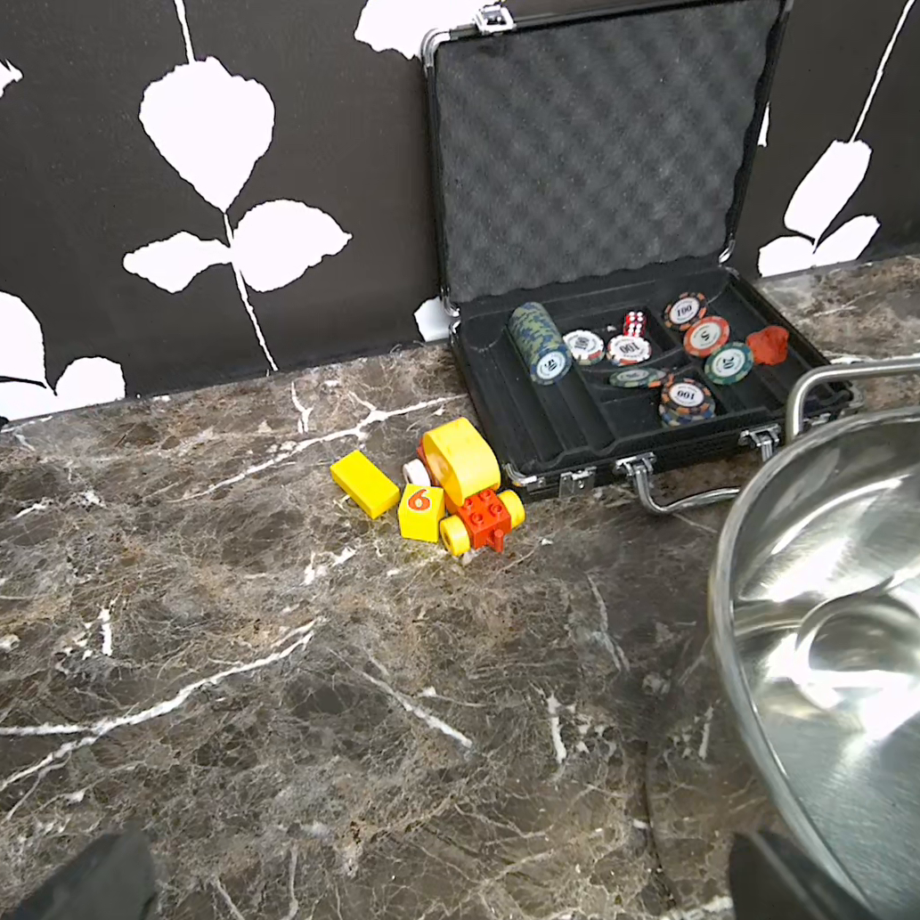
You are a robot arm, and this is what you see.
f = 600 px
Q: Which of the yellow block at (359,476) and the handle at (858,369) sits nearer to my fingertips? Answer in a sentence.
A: If you compare the yellow block at (359,476) and the handle at (858,369), the one nearest the gripper jaws is the handle.
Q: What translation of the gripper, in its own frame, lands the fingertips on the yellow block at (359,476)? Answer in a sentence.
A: The TCP reaches the yellow block at (359,476) after a tool-frame translation of 6.3 cm to the left, 10.5 cm down and 38.9 cm forward.
